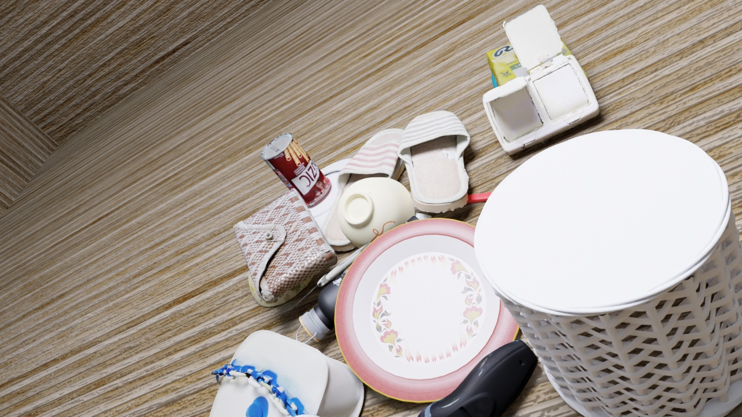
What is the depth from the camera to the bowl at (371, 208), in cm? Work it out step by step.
Opposite edges: (339, 226), (407, 189)
Physical size across the view ≈ 11.2 cm
Size in the image = √((407 − 339)² + (226 − 189)²) = 77 px
Focal length ≈ 530 px
Depth = focal length × physical size ÷ size in the image = 530 × 11.2 ÷ 77 = 77.1 cm
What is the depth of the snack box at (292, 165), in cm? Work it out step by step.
Opposite edges: (272, 140), (322, 200)
Physical size across the view ≈ 14.2 cm
Size in the image = √((322 − 272)² + (200 − 140)²) = 78 px
Depth = focal length × physical size ÷ size in the image = 530 × 14.2 ÷ 78 = 96.5 cm
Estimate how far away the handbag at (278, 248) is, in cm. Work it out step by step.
Opposite edges: (253, 296), (332, 248)
Physical size across the view ≈ 14.2 cm
Size in the image = √((332 − 253)² + (296 − 248)²) = 92 px
Depth = focal length × physical size ÷ size in the image = 530 × 14.2 ÷ 92 = 81.8 cm
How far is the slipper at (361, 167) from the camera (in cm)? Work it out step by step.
Opposite edges: (400, 128), (328, 242)
Physical size across the view ≈ 22.9 cm
Size in the image = √((400 − 328)² + (242 − 128)²) = 135 px
Depth = focal length × physical size ÷ size in the image = 530 × 22.9 ÷ 135 = 89.9 cm
